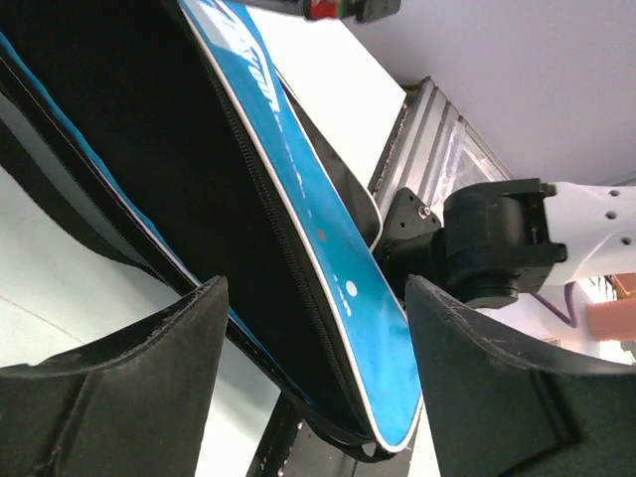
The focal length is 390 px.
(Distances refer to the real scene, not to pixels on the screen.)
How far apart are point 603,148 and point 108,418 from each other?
655 millimetres

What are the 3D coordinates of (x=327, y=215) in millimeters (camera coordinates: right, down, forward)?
(4, -18, 262)

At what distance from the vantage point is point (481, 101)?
539 mm

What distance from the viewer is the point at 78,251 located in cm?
22.7

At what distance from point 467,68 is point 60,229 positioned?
50.0cm

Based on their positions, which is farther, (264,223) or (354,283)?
(354,283)

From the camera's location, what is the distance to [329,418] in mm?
232

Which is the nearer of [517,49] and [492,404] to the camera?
[492,404]

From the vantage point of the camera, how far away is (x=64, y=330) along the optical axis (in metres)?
0.212

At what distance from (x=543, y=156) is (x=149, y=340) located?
63.1cm

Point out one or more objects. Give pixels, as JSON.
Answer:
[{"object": "blue bag", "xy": [297, 169]}]

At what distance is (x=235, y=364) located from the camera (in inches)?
10.46

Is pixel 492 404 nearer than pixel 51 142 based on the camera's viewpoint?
Yes

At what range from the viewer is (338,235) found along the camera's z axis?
0.262m

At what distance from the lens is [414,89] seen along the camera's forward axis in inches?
21.18

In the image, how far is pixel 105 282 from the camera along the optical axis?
0.759 feet

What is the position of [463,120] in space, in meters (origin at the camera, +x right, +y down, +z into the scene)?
(0.207, -0.176, 0.562)

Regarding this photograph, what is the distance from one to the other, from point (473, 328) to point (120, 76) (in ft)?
0.749
